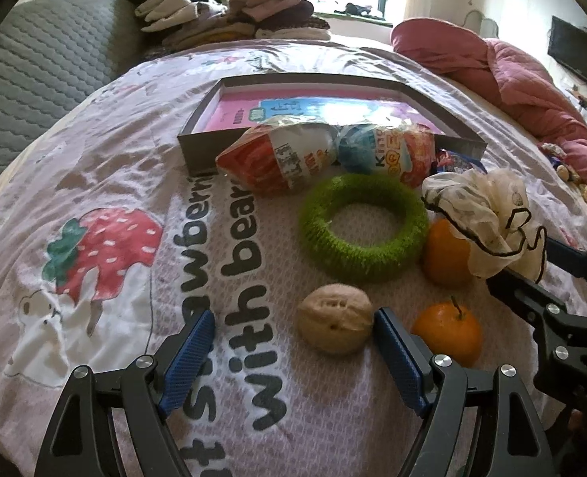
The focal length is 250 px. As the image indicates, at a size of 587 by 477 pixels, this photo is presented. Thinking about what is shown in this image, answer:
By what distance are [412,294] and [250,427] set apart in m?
0.107

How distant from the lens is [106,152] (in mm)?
222

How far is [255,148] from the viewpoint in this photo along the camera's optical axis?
0.447 ft

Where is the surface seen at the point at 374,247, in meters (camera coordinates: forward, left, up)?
(0.123, -0.042, -0.005)

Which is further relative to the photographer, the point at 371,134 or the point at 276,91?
the point at 276,91

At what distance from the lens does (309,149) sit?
5.45 inches

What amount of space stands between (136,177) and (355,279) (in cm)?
20.9

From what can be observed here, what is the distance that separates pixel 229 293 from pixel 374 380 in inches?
3.30

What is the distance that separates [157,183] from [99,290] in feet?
0.356

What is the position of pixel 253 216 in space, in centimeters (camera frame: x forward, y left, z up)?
(15.6, 2.5, 1.4)

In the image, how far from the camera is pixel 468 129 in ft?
0.710

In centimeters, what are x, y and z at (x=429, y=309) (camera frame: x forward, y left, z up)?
(10.2, -6.5, -3.4)

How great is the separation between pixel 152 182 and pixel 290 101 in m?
0.212

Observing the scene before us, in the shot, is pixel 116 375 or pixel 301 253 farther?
pixel 301 253

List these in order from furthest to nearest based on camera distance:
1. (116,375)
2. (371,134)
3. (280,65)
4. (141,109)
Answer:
(280,65), (141,109), (371,134), (116,375)

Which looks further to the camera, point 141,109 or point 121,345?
point 141,109

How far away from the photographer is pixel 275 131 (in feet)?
0.440

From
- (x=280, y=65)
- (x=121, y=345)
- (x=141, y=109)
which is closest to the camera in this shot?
(x=121, y=345)

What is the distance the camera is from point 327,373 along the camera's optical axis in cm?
9.9

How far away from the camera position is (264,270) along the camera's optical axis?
0.132m

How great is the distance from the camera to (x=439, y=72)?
624mm

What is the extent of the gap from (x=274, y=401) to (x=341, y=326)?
45 millimetres

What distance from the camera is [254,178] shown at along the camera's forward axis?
0.481 ft
